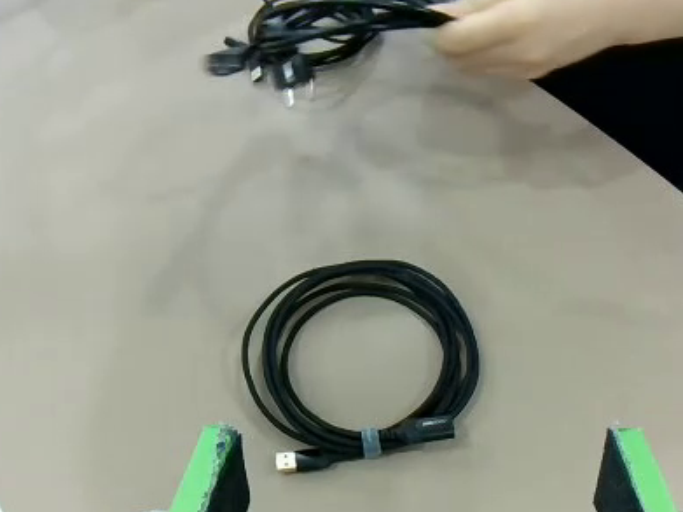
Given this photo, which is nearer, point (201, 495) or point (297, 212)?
point (201, 495)

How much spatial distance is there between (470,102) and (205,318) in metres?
0.324

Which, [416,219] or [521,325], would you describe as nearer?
[521,325]

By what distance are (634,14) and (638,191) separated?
178 millimetres

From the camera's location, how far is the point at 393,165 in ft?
1.776

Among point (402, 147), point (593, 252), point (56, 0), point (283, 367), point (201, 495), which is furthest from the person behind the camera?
point (56, 0)

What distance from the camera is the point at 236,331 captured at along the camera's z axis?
452 millimetres

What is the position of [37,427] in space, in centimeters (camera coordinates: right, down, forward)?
(-22.4, 11.7, 41.2)

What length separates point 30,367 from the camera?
440 mm

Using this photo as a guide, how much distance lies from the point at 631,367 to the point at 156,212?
39.9 centimetres

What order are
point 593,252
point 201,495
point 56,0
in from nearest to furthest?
point 201,495, point 593,252, point 56,0

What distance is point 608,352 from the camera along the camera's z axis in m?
0.431

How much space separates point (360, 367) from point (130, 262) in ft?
0.679

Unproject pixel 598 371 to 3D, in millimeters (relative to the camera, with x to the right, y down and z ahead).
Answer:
(184, 80, 422)

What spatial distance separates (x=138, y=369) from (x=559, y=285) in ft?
1.054

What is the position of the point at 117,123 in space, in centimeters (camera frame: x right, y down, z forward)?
(-22.1, -13.4, 59.2)

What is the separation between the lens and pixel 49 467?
0.394m

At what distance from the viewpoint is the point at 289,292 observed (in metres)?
0.454

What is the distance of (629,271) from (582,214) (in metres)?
0.065

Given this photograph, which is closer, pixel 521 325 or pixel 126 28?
pixel 521 325

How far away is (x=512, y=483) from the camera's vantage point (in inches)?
14.91

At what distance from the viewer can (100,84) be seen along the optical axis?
2.072 feet

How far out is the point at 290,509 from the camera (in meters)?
0.375
